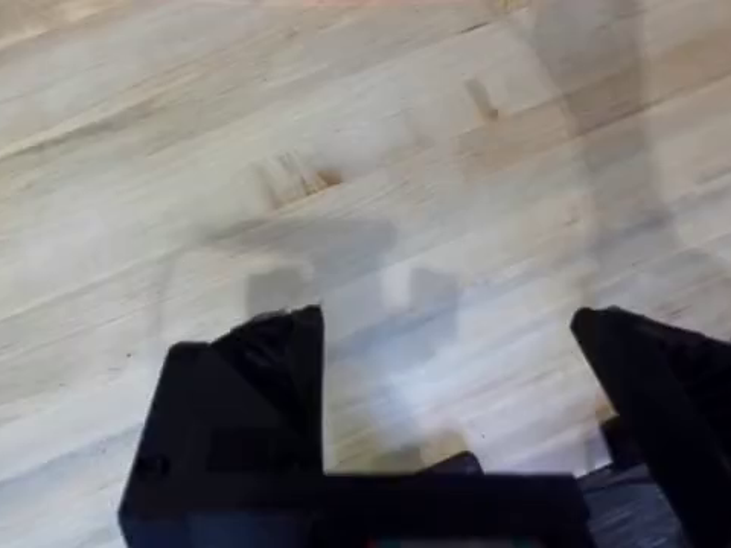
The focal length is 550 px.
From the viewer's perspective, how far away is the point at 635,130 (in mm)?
572

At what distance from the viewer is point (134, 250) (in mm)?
505

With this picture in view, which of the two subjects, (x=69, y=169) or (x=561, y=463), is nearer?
(x=69, y=169)

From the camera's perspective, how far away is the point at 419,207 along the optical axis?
0.542 metres

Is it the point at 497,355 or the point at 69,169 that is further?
the point at 497,355

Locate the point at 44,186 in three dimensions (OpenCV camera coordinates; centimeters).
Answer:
(-29.6, -8.1, 49.2)

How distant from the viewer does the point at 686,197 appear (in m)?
0.580

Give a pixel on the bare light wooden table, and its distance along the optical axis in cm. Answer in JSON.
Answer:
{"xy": [343, 154], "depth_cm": 53.1}

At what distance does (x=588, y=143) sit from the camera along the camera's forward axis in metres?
0.565

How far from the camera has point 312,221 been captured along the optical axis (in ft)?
1.732

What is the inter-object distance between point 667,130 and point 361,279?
0.339 m

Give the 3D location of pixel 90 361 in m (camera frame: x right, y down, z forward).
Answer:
(-0.257, 0.082, 0.500)

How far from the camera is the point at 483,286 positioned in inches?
21.73

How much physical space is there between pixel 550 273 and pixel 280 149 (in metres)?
0.289

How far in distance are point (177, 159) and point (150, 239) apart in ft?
0.262

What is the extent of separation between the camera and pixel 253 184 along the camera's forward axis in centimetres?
52.0

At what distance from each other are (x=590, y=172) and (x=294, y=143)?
0.956 ft
